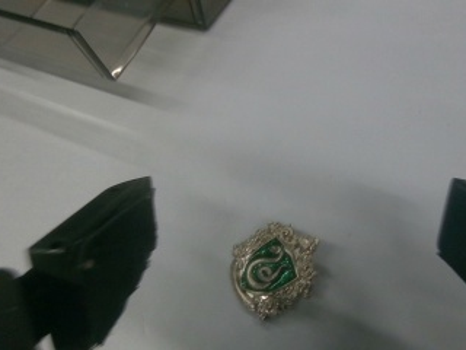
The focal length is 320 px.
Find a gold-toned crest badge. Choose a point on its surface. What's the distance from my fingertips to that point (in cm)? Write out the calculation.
Where the fingertips would meet: pixel (289, 193), depth ≈ 11.2 cm
Gold-toned crest badge: pixel (273, 267), depth ≈ 12.6 cm
Forward = object depth - fingertip depth = 12.6 - 11.2 = 1.4 cm
Right of the fingertips ≈ -0.5 cm
Down from the fingertips ≈ 3.0 cm
Straight-line distance = √(forward² + right² + down²) = √(1.4² + (-0.5)² + 3.0²) = 3.3 cm
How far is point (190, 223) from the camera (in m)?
0.147
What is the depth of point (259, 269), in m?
0.127
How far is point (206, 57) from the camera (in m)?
0.203
